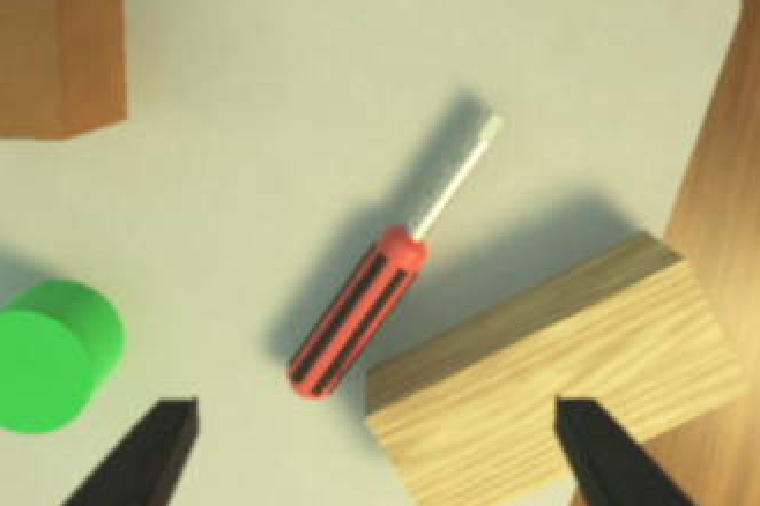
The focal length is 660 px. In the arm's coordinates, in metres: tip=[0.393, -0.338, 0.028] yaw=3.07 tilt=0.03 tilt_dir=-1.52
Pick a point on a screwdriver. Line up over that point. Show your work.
Screwdriver: at (382, 276)
Going straight down, the gripper lands at: (375, 252)
Gap right in the picture ≈ 0.002 m
Gap up in the picture ≈ -0.007 m
Picture right, in the arm's axes = (cos(yaw), sin(yaw)) = (cos(3.07), sin(3.07)) = (-0.997, 0.072)
Picture up, in the arm's axes = (-sin(yaw), cos(yaw)) = (-0.072, -0.997)
Move = gap right × picture right + gap up × picture up = 0.002 × (-0.997, 0.072) + (-0.007) × (-0.072, -0.997) = (-0.001, 0.007) m
Goal = tip + move = (0.393, -0.338) + (-0.001, 0.007) = (0.392, -0.331) m
Length of the move = √((-0.001)² + 0.007²) = 0.007 m
Already lined up (within 0.02 m)? 0.007 < 0.02, so yes
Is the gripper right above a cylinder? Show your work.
Cylinder: at (42, 356)
Going straight down, the gripper lands at: (375, 252)
Gap right in the picture ≈ -0.110 m
Gap up in the picture ≈ -0.030 m
Picture right, in the arm's axes = (cos(yaw), sin(yaw)) = (cos(3.07), sin(3.07)) = (-0.997, 0.072)
Picture up, in the arm's axes = (-sin(yaw), cos(yaw)) = (-0.072, -0.997)
Move = gap right × picture right + gap up × picture up = -0.110 × (-0.997, 0.072) + (-0.030) × (-0.072, -0.997) = (0.112, 0.022) m
Goal = tip + move = (0.393, -0.338) + (0.112, 0.022) = (0.505, -0.316) m
Length of the move = √(0.112² + 0.022²) = 0.114 m
Lined up (within 0.02 m)? 0.114 ≥ 0.02, so no
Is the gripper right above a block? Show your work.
Block: at (537, 347)
Going straight down, the gripper lands at: (375, 252)
Gap right in the picture ≈ 0.052 m
Gap up in the picture ≈ -0.026 m
Picture right, in the arm's axes = (cos(yaw), sin(yaw)) = (cos(3.07), sin(3.07)) = (-0.997, 0.072)
Picture up, in the arm's axes = (-sin(yaw), cos(yaw)) = (-0.072, -0.997)
Move = gap right × picture right + gap up × picture up = 0.052 × (-0.997, 0.072) + (-0.026) × (-0.072, -0.997) = (-0.050, 0.030) m
Goal = tip + move = (0.393, -0.338) + (-0.050, 0.030) = (0.343, -0.308) m
Length of the move = √((-0.050)² + 0.030²) = 0.058 m
Lined up (within 0.02 m)? 0.058 ≥ 0.02, so no
